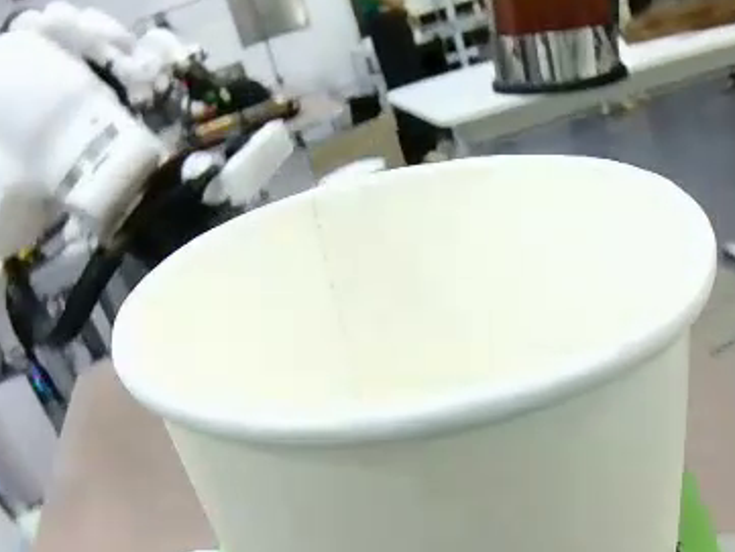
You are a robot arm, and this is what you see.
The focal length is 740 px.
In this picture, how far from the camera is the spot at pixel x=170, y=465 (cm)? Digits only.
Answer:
66
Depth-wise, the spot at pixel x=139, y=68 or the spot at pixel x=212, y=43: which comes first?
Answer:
spot at pixel x=139, y=68
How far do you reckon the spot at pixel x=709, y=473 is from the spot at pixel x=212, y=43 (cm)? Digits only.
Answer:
614
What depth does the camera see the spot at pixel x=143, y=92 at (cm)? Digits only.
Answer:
224
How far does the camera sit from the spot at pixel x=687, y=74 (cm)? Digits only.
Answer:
162
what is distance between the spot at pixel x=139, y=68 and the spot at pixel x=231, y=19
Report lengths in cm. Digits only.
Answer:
407
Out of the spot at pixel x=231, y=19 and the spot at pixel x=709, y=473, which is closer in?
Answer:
spot at pixel x=709, y=473
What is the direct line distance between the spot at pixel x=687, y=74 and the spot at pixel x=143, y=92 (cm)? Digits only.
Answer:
160
